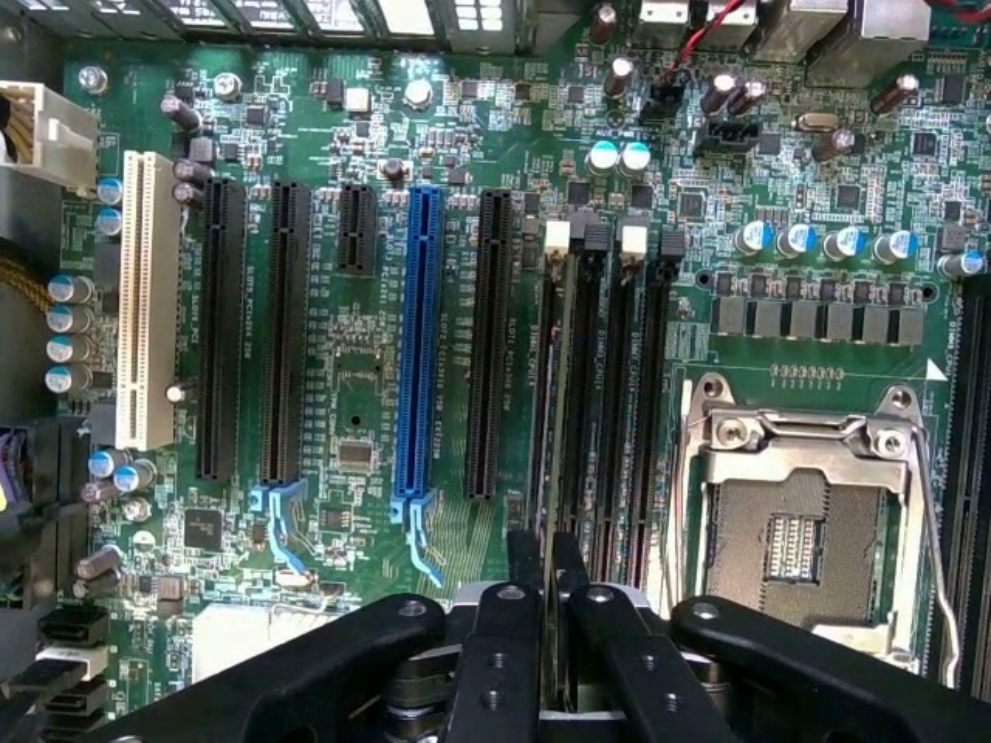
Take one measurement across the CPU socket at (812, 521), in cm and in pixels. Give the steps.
Physical size ≈ 7.7 cm
Opposite edges: (669, 512), (924, 528)
Size in the image = √((924 - 669)² + (528 - 512)²) = 256 px
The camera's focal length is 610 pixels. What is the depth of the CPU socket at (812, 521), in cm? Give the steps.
Distance = focal length × physical size / size in the image = 610 × 7.7 / 256 = 18.3 cm
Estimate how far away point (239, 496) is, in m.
0.191
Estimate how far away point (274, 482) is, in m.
0.180
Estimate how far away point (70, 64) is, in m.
0.185
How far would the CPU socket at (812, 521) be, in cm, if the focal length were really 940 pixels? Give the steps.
Distance = focal length × physical size / size in the image = 940 × 7.7 / 256 = 28.3 cm
